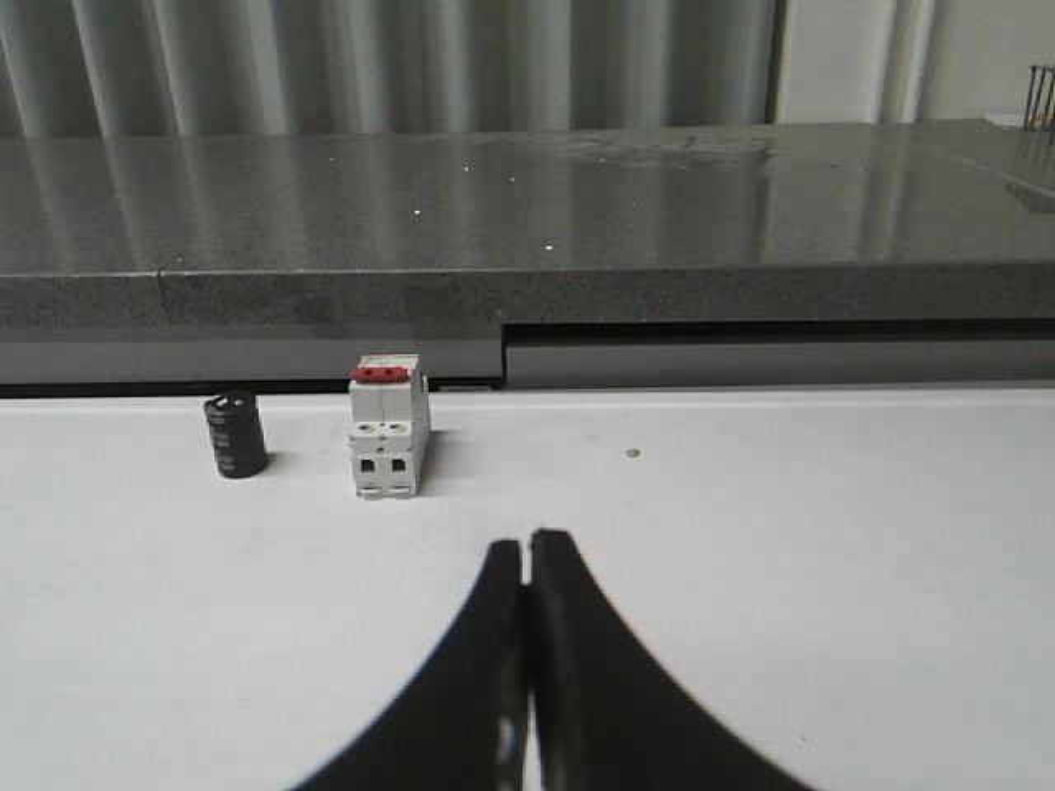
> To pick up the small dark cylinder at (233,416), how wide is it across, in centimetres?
2.9cm
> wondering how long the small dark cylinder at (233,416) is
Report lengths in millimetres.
53mm
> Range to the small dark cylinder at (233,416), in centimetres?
47.8cm
